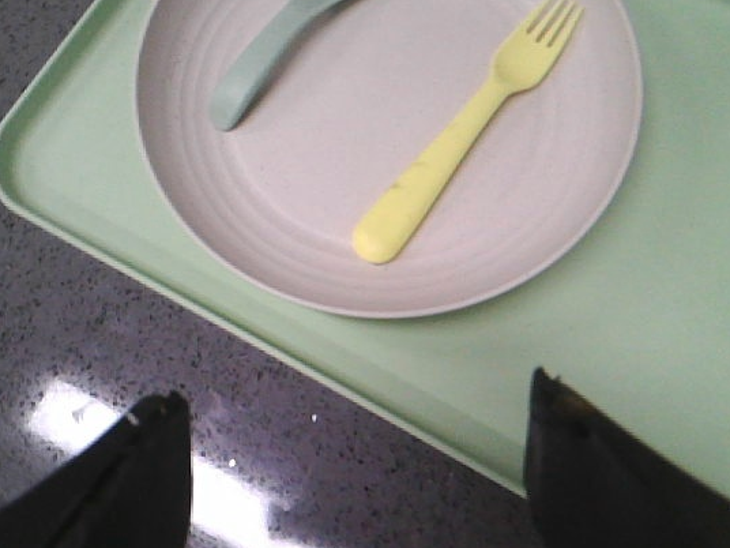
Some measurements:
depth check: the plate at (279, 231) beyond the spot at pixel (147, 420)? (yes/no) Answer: Yes.
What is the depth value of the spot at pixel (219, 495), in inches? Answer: 11.0
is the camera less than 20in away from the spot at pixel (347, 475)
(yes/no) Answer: Yes.
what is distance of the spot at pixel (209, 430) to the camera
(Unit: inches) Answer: 11.3
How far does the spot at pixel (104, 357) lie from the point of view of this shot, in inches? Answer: 11.6
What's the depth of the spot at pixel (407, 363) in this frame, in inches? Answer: 11.5
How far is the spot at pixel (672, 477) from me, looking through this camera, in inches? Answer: 3.3
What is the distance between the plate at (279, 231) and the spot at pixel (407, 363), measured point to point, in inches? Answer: 3.3
